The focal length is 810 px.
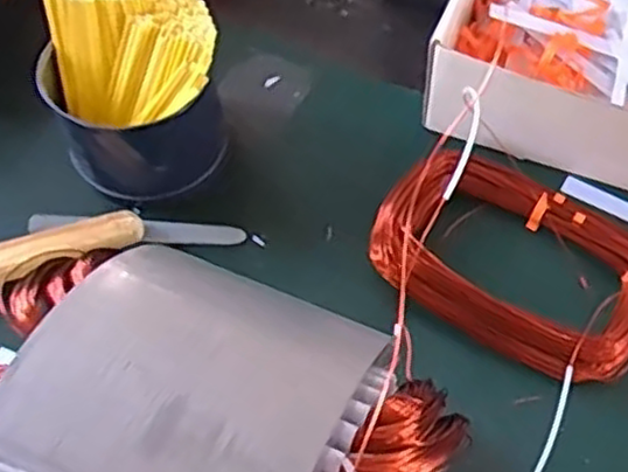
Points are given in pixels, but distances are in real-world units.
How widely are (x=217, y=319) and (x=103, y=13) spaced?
284 millimetres

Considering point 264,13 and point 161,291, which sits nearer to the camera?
point 161,291

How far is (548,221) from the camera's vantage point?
509 mm

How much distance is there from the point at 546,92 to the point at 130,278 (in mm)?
305

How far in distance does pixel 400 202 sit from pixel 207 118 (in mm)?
133

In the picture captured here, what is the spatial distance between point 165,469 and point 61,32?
0.340m

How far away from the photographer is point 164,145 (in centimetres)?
51.4

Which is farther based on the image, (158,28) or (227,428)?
(158,28)

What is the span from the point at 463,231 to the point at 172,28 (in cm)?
21.6

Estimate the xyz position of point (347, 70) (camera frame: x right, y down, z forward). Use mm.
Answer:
(26, -120, 601)

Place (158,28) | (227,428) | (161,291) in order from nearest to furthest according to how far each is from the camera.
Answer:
(227,428)
(161,291)
(158,28)

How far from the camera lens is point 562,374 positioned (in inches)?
17.39

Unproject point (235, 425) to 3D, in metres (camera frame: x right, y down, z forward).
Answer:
(-0.024, 0.058, 0.249)

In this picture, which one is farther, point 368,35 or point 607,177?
point 368,35

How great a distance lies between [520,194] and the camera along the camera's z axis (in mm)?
513

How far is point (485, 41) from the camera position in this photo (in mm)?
550

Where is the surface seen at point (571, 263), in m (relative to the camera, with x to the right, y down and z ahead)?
(0.167, 0.018, 0.506)

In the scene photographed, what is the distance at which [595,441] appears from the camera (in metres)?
0.436

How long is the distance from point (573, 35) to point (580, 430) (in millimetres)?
259

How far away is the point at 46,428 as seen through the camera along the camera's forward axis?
25.5 cm

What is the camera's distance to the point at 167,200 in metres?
0.543

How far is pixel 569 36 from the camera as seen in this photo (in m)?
0.524

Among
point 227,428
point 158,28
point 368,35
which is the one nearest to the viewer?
point 227,428
